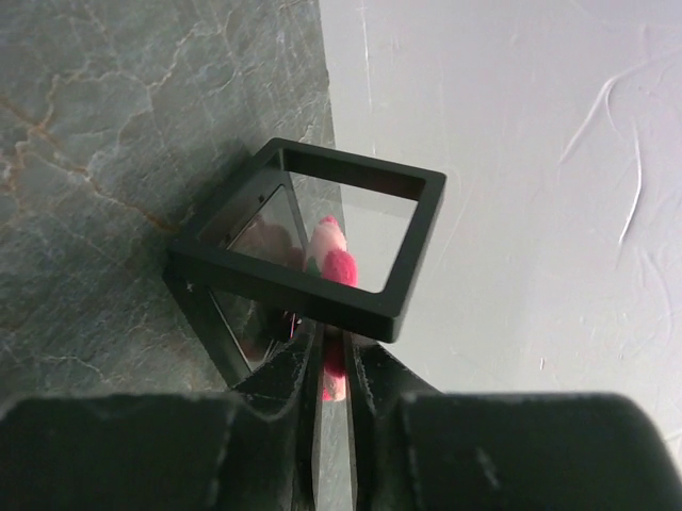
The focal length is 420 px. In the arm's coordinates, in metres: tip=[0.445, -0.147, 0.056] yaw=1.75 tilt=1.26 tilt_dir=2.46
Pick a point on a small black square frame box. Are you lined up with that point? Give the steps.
Small black square frame box: at (255, 282)
Going straight down, the gripper lands at: (251, 303)
Offset right in the picture ≈ -0.038 m
Offset up in the picture ≈ 0.020 m
Picture right, in the arm's axes = (cos(yaw), sin(yaw)) = (cos(1.75), sin(1.75)) = (-0.178, 0.984)
Picture up, in the arm's axes = (-sin(yaw), cos(yaw)) = (-0.984, -0.178)
Move = offset right * picture right + offset up * picture up = -0.038 * (-0.178, 0.984) + 0.020 * (-0.984, -0.178) = (-0.013, -0.041) m
New position = tip + move = (0.445, -0.147) + (-0.013, -0.041) = (0.432, -0.188) m
Length of the move = sqrt((-0.013)^2 + (-0.041)^2) = 0.043 m
Lined up (within 0.02 m)? 0.043 >= 0.02, so no
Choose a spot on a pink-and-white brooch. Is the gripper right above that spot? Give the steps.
Pink-and-white brooch: at (338, 266)
Going straight down, the gripper lands at: (251, 303)
Offset right in the picture ≈ -0.017 m (measured parallel to the ground, though from here the point appears right of the landing spot)
Offset up in the picture ≈ 0.021 m
Picture right, in the arm's axes = (cos(yaw), sin(yaw)) = (cos(1.75), sin(1.75)) = (-0.178, 0.984)
Picture up, in the arm's axes = (-sin(yaw), cos(yaw)) = (-0.984, -0.178)
Move = offset right * picture right + offset up * picture up = -0.017 * (-0.178, 0.984) + 0.021 * (-0.984, -0.178) = (-0.018, -0.020) m
New position = tip + move = (0.445, -0.147) + (-0.018, -0.020) = (0.427, -0.167) m
Length of the move = sqrt((-0.018)^2 + (-0.020)^2) = 0.027 m
Lined up (within 0.02 m)? 0.027 >= 0.02, so no
